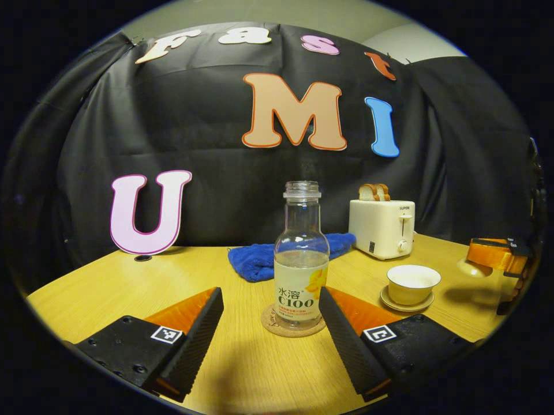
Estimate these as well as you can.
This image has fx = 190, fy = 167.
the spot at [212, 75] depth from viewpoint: 0.454 m.
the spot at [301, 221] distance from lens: 0.180 m.
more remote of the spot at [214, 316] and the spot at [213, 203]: The spot at [213, 203].
